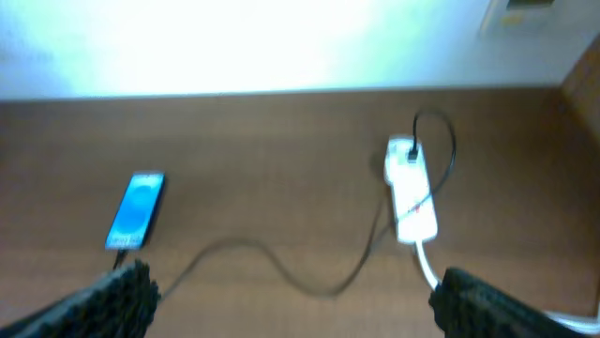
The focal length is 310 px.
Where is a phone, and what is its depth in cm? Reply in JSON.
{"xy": [136, 214], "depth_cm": 59.1}
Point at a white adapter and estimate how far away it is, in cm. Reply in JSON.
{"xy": [407, 178], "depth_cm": 55.2}
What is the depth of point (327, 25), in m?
0.638
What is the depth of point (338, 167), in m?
0.634
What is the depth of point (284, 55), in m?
0.699
